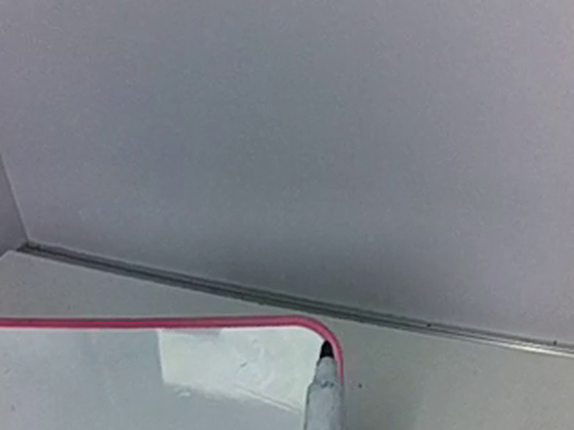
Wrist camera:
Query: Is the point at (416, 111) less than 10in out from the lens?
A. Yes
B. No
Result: B. No
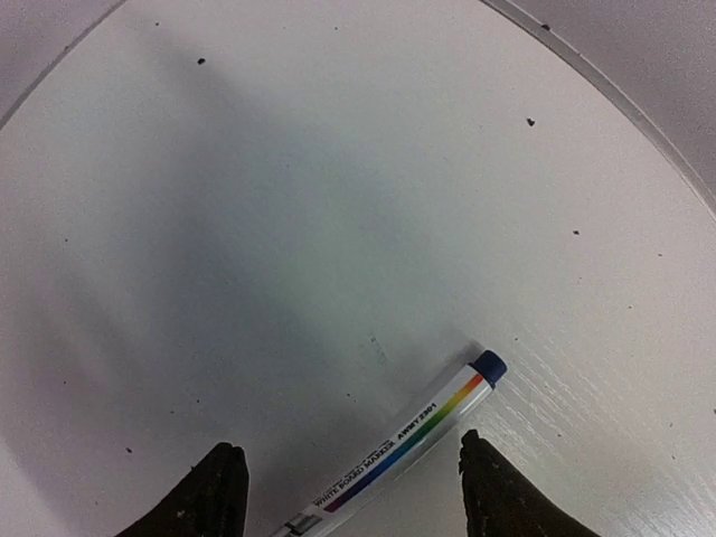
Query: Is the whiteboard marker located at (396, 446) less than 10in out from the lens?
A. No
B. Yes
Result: B. Yes
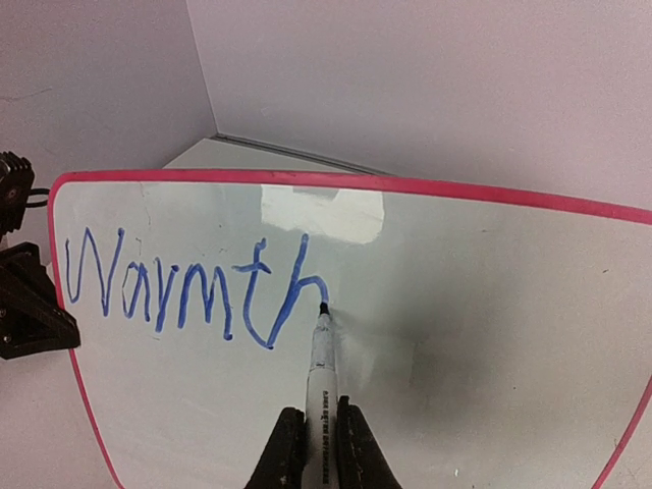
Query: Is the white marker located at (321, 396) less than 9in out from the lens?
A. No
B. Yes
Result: B. Yes
